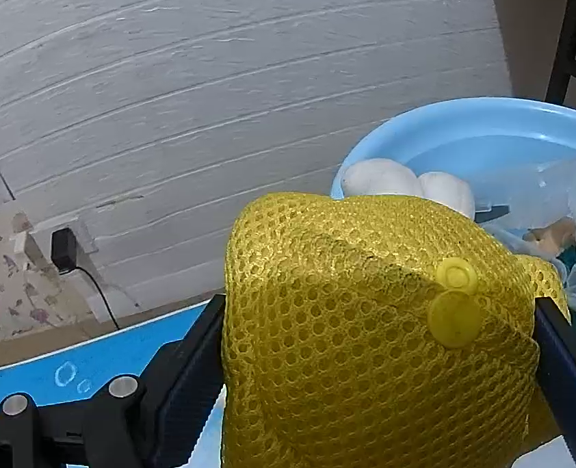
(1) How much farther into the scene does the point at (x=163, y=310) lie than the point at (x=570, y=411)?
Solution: 867 mm
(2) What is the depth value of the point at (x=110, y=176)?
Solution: 680 mm
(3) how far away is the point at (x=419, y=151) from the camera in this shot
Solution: 288 mm
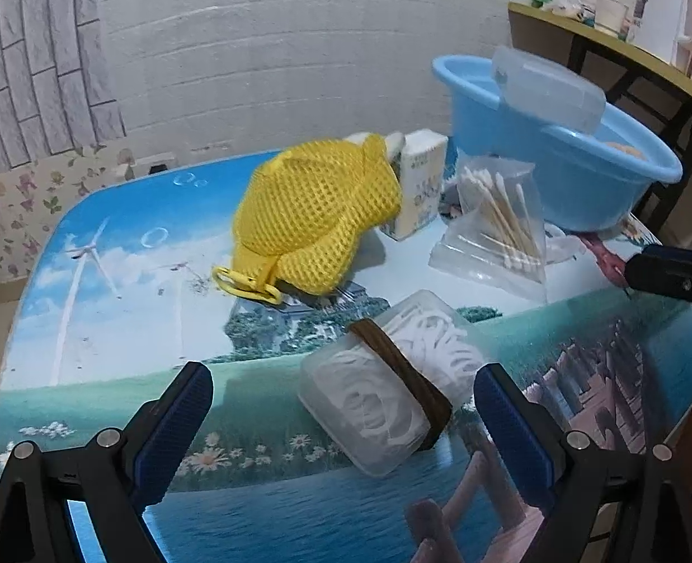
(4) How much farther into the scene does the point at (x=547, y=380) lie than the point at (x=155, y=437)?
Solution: 88 mm
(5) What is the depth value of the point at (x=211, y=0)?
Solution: 445 mm
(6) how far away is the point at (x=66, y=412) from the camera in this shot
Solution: 129 mm
